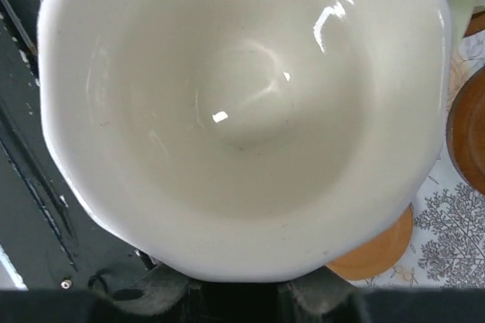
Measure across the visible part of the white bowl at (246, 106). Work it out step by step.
Real span ≈ 8.0 cm
Opposite edges: (41, 117), (445, 117)
Apparent span = 445 - 41 = 404 px
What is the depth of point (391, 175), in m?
0.080
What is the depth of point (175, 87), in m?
0.092
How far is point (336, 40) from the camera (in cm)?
8.6
